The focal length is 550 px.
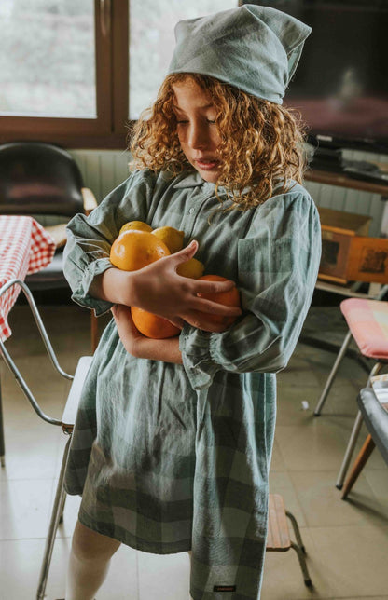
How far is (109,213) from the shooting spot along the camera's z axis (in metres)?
0.95

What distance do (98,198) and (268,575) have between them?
2.13 meters

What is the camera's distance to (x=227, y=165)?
2.65 feet

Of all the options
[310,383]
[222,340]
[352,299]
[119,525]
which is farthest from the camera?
[310,383]

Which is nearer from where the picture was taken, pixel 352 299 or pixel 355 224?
pixel 352 299

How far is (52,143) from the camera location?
286cm

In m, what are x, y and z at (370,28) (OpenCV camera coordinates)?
(0.77, -1.18, 2.41)

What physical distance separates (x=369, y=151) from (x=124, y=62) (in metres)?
1.31

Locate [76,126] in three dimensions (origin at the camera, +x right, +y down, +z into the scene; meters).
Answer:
(-0.62, -0.91, 2.90)

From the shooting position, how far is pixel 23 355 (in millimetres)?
2559

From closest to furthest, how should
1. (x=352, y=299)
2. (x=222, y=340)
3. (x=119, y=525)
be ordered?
(x=222, y=340) < (x=119, y=525) < (x=352, y=299)

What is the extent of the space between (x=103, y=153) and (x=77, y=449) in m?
2.20

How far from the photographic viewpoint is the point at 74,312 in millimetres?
3025

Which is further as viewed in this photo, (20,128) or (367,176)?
(20,128)

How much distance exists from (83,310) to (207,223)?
89.3 inches

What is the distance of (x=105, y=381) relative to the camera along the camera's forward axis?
1000mm

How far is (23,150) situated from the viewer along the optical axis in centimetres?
272

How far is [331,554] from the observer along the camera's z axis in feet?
5.41

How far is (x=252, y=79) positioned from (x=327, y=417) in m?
1.76

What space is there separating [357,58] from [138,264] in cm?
211

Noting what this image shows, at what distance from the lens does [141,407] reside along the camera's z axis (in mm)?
943

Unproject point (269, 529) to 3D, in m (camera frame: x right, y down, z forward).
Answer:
(0.19, 0.59, 1.43)

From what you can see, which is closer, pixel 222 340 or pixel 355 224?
pixel 222 340
